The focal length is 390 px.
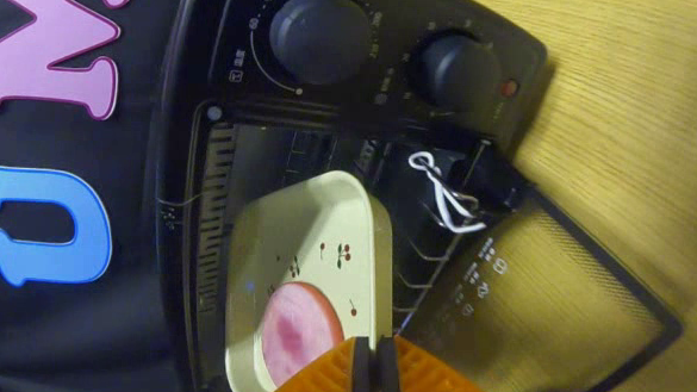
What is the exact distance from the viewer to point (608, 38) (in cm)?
16.0

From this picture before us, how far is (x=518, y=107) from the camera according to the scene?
0.185 m

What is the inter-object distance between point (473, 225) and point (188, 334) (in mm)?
175

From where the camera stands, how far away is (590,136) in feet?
0.583

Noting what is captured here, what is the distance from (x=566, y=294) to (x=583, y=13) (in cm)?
18.5

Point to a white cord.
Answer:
(446,199)

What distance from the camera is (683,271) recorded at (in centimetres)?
12.7

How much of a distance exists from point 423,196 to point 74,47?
64.6 cm

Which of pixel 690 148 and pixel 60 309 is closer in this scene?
pixel 690 148

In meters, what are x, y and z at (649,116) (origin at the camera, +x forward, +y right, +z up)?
(0.144, 0.146, 0.044)

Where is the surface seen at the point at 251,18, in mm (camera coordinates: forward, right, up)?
(117, -34, 68)

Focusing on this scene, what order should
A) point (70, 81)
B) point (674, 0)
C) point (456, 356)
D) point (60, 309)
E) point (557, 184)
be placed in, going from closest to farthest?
1. point (674, 0)
2. point (557, 184)
3. point (456, 356)
4. point (70, 81)
5. point (60, 309)

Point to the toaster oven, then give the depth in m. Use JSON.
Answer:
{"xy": [360, 98], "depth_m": 0.152}

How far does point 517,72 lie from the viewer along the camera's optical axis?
0.171 metres

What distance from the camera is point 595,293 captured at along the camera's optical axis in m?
0.170

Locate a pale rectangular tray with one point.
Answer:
(312, 253)

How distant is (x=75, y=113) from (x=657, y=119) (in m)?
0.757

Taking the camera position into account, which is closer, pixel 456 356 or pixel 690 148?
pixel 690 148

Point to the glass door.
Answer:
(551, 312)

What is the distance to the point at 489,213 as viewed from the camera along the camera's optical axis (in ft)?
0.587

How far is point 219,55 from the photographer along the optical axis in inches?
4.77
